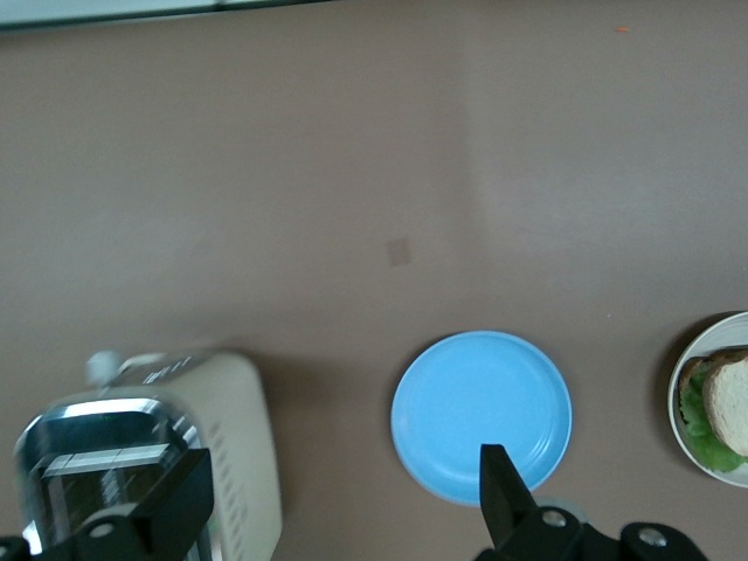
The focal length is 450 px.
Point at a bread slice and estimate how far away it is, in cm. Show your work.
Pixel: (726, 386)
Opposite edges: (725, 351), (725, 443)
Apparent size = 443 - 351 = 92 px
Real size: about 9.7 cm
Distance from the camera = focal length * real size / apparent size = 450 * 9.7 / 92 = 47.4 cm
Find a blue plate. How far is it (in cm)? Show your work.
Pixel: (482, 386)
Opposite edges: (394, 440), (566, 391)
Apparent size = sqrt((566 - 394)^2 + (440 - 391)^2) = 179 px
Real size: about 19.9 cm
Distance from the camera = focal length * real size / apparent size = 450 * 19.9 / 179 = 50.0 cm
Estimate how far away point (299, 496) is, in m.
0.54
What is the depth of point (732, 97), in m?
0.49
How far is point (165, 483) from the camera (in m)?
0.12
